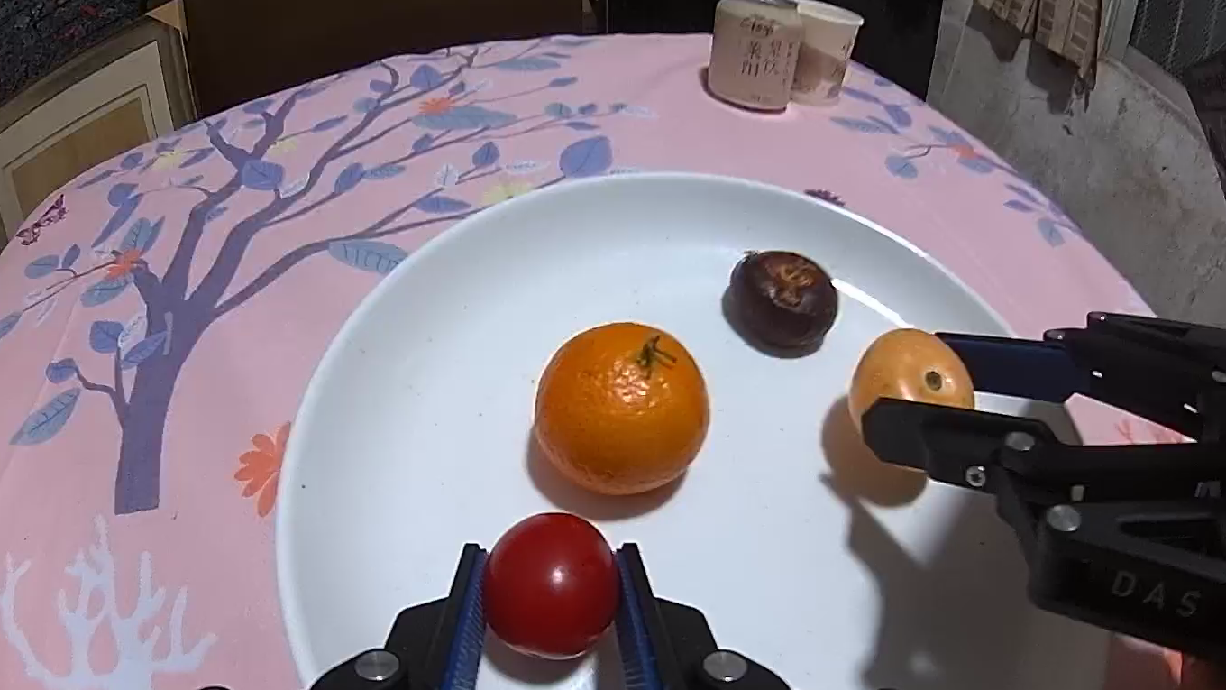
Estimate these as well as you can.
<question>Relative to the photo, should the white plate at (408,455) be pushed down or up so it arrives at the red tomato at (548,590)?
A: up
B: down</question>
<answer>B</answer>
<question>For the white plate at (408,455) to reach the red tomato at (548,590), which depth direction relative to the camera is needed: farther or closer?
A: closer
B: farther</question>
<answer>A</answer>
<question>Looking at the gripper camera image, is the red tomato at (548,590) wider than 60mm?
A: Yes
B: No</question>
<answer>B</answer>
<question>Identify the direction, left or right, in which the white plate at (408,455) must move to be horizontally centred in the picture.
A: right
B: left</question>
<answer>A</answer>
